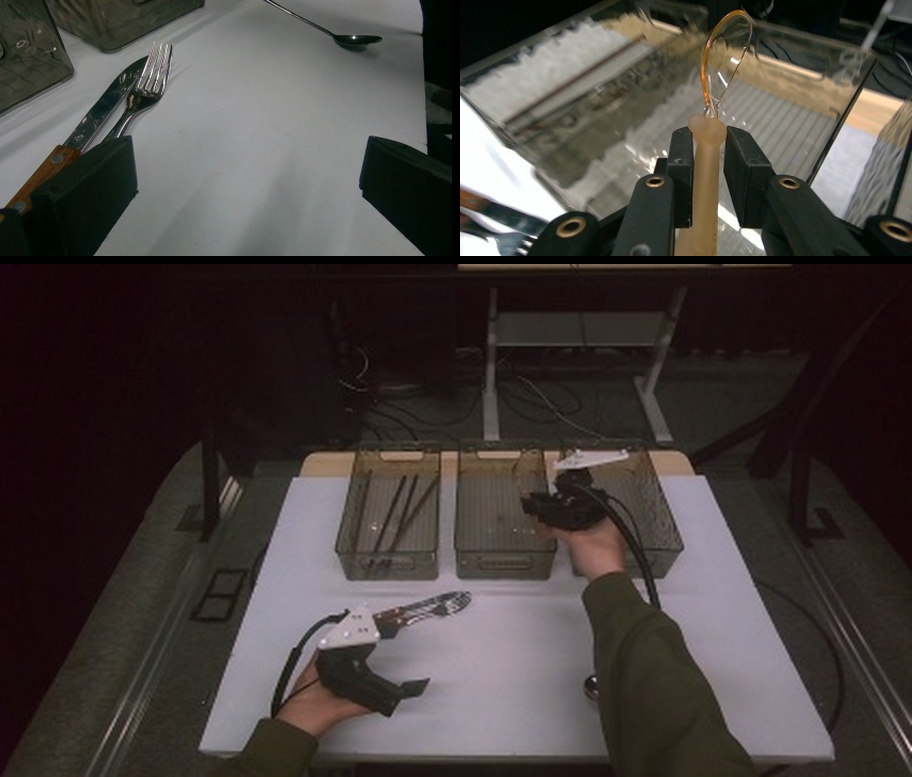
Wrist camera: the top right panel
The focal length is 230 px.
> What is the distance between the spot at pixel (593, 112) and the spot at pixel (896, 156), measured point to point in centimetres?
23.6 cm
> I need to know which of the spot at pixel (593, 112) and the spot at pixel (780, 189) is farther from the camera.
The spot at pixel (593, 112)
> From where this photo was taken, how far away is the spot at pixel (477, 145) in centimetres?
28.5 cm
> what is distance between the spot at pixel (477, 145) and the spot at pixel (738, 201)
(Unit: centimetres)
34.5 cm
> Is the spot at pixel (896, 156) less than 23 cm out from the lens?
Yes
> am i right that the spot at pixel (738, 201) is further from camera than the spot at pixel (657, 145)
No
